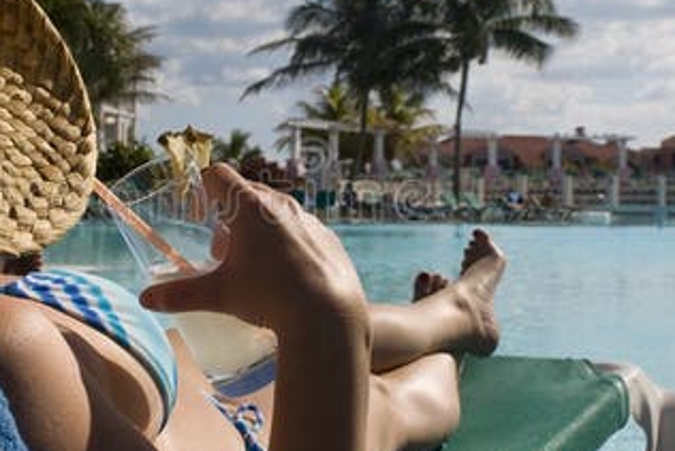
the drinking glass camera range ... 1081 millimetres
